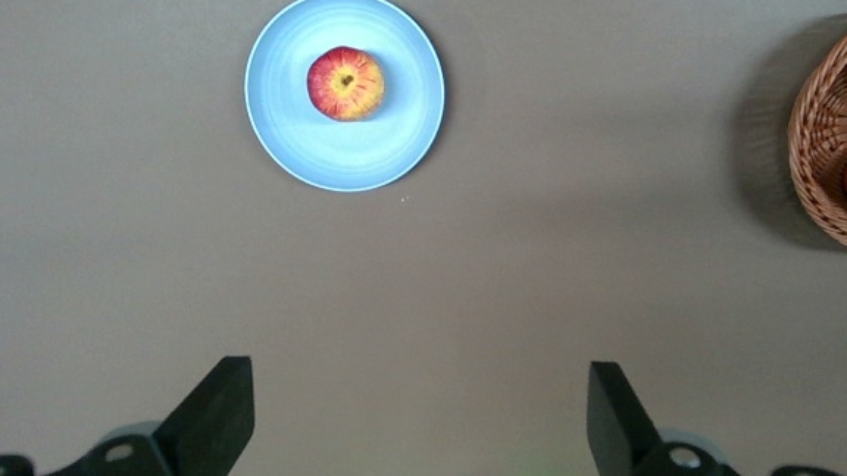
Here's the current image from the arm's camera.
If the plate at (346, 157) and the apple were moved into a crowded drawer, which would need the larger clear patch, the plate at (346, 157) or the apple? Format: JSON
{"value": "the plate"}
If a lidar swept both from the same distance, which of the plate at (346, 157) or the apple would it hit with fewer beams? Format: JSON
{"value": "the apple"}
